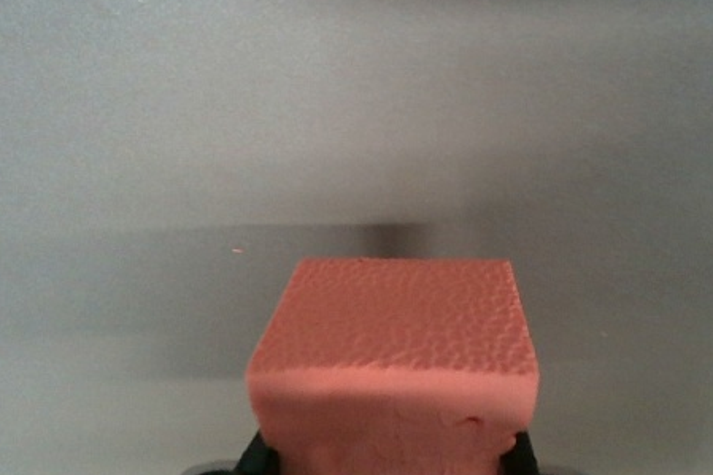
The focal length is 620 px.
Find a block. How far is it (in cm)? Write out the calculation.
Location: (393, 375)
Edges: (259, 427), (526, 427)
Size in pixels = 526 - 259 = 267 px
Real size ≈ 5.5 cm
Distance from the camera = focal length × real size / size in pixels = 620 × 5.5 / 267 = 12.8 cm
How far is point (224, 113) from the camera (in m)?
0.19
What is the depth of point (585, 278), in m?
0.22
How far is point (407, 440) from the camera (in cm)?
12.6
